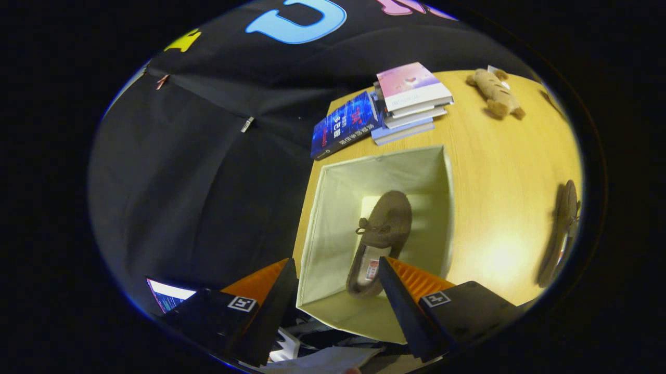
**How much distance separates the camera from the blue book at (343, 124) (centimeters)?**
47.1 cm

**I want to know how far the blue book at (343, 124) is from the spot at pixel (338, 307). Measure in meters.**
0.514 m

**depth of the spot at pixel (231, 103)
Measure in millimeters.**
659 mm

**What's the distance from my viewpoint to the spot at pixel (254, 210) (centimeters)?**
75.5 cm

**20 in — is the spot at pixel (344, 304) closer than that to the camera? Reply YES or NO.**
YES

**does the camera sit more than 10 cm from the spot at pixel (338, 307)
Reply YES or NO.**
YES

